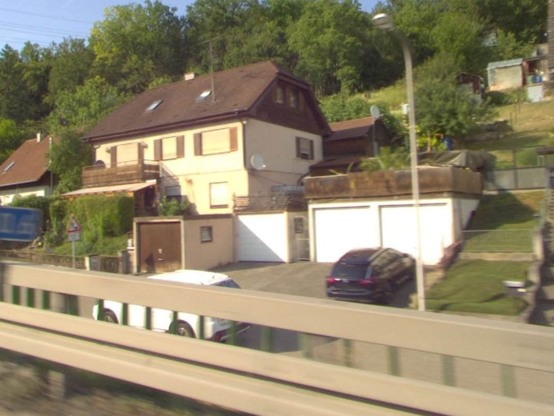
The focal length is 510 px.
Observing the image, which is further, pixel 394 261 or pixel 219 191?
pixel 219 191

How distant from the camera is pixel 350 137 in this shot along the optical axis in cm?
3241

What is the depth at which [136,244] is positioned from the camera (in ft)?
76.2

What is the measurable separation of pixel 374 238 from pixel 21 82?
68.2m

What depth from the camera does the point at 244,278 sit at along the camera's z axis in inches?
818

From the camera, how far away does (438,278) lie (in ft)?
56.1

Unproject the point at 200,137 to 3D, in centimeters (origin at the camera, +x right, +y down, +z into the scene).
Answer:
(-424, -372, 2769)

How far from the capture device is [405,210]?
21.3m

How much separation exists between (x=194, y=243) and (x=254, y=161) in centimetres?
600

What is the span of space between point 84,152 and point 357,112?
2057 cm

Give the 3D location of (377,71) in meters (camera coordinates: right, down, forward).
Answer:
(12.45, -16.50, 64.84)

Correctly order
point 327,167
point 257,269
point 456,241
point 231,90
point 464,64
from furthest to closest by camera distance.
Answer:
point 464,64 > point 327,167 > point 231,90 > point 257,269 > point 456,241

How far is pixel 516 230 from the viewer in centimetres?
2035

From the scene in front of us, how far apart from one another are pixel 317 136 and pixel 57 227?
55.6 ft

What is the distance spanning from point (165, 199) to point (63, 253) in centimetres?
575

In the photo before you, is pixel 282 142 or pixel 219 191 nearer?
pixel 219 191

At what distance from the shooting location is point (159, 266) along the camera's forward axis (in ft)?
74.3

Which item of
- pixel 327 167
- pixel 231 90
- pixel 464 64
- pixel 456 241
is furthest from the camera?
pixel 464 64

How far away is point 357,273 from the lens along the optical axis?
624 inches

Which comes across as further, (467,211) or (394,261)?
(467,211)

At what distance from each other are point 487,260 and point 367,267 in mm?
4899

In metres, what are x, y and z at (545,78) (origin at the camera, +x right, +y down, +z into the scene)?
(22.62, -10.56, 45.50)

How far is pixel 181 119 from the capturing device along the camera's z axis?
28.0 meters
